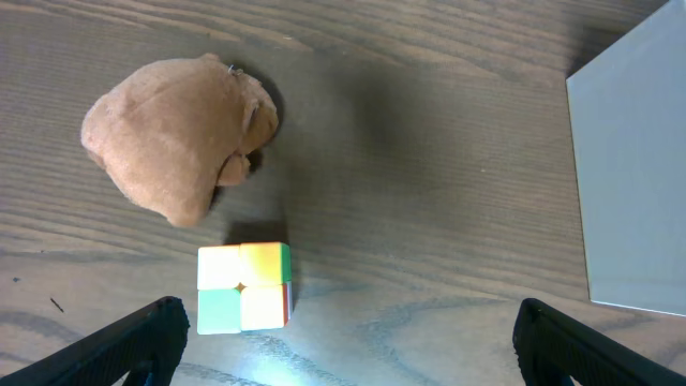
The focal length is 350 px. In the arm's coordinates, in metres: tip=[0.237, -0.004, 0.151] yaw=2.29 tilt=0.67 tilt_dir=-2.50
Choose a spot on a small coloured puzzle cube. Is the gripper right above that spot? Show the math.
Small coloured puzzle cube: at (243, 271)
Spot straight below the gripper: (328, 287)
Gap right in the image ≈ -0.052 m
Gap up in the image ≈ 0.011 m
Image right, in the arm's axes = (cos(yaw), sin(yaw)) = (cos(2.29), sin(2.29)) = (-0.659, 0.752)
Image up, in the arm's axes = (-sin(yaw), cos(yaw)) = (-0.752, -0.659)
Move = gap right · image right + gap up · image up = -0.052 · (-0.659, 0.752) + 0.011 · (-0.752, -0.659) = (0.026, -0.046) m
Target = tip + move = (0.237, -0.004) + (0.026, -0.046) = (0.263, -0.050) m
Distance to move = √(0.026² + (-0.046)²) = 0.053 m
Lined up (within 0.02 m)? 0.053 ≥ 0.02, so no
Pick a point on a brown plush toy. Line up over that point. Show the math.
Brown plush toy: at (175, 128)
Spot straight below the gripper: (328, 287)
Gap right in the image ≈ -0.087 m
Gap up in the image ≈ 0.086 m
Image right, in the arm's axes = (cos(yaw), sin(yaw)) = (cos(2.29), sin(2.29)) = (-0.659, 0.752)
Image up, in the arm's axes = (-sin(yaw), cos(yaw)) = (-0.752, -0.659)
Move = gap right · image right + gap up · image up = -0.087 · (-0.659, 0.752) + 0.086 · (-0.752, -0.659) = (-0.007, -0.122) m
Target = tip + move = (0.237, -0.004) + (-0.007, -0.122) = (0.230, -0.126) m
Distance to move = √((-0.007)² + (-0.122)²) = 0.122 m
Lined up to begin with (within 0.02 m)? 0.122 ≥ 0.02, so no
